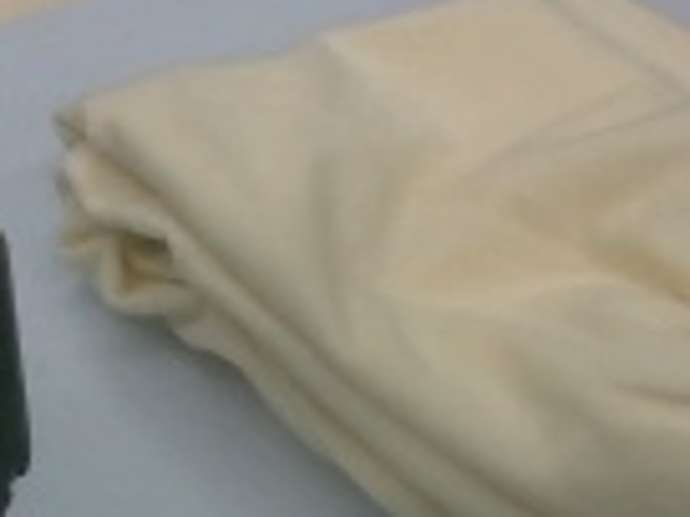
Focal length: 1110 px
1. Could you estimate how far the garment at column 535, row 306 is from the camera?
8.5 inches
2. Determine whether point column 606, row 458 is positioned farther from the camera than point column 129, row 418.
no
3. Has point column 281, row 342 got more than 4.3 inches of space between it and the camera?
yes
4. how far away is point column 606, row 458 from the garment at column 535, row 306
1.6 inches
5. How far is point column 514, row 164 from where the picture was taken?
9.8 inches
6. If I drew a straight line from point column 129, row 418 to point column 383, row 306, how long would it be?
2.6 inches
